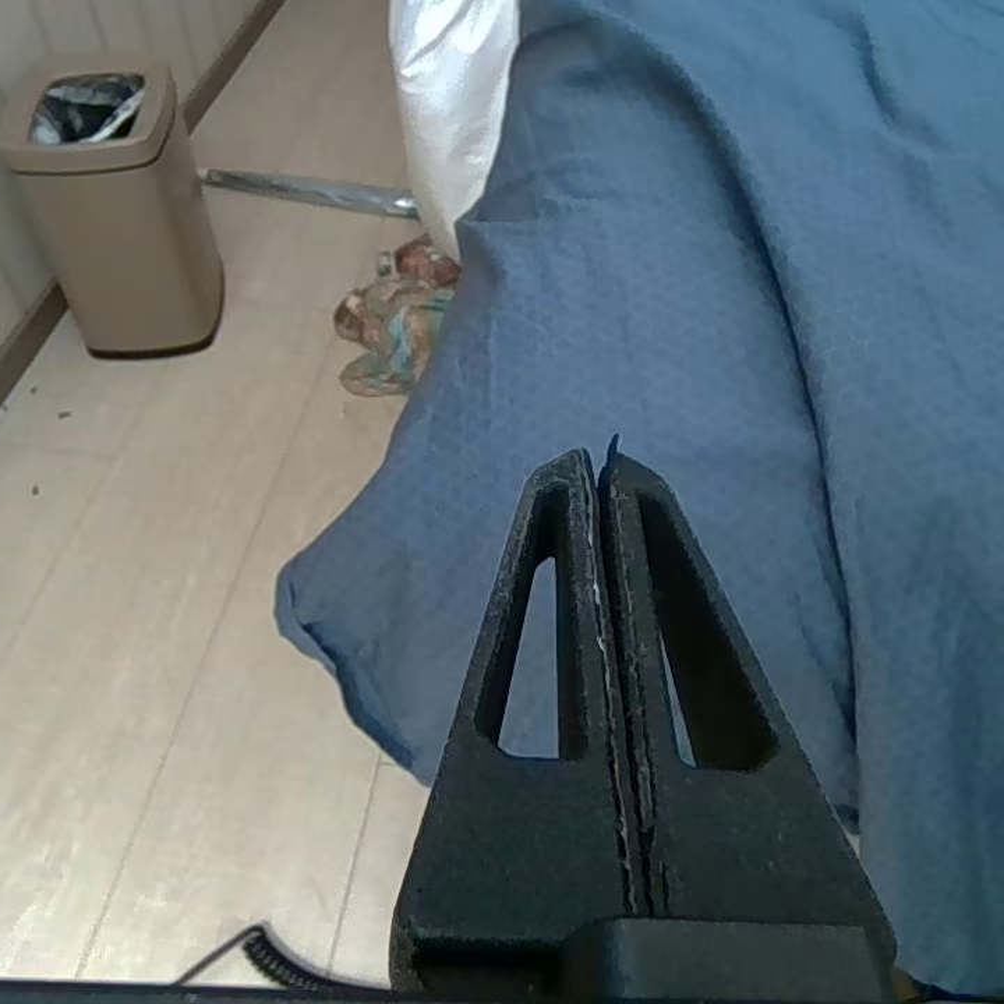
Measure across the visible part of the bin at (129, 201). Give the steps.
Physical size ≈ 19.9 cm
Edges: (35, 227), (200, 183)
Size in the image = sqrt((200 - 35)^2 + (227 - 183)^2) = 171 px
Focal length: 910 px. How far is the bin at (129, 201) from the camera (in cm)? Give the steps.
Distance from the camera = focal length * physical size / size in the image = 910 * 19.9 / 171 = 105.9 cm
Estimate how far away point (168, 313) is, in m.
1.187
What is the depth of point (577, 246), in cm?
37.5
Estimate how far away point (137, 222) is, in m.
1.074
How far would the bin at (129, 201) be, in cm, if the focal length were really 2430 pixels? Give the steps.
Distance from the camera = focal length * physical size / size in the image = 2430 * 19.9 / 171 = 282.8 cm
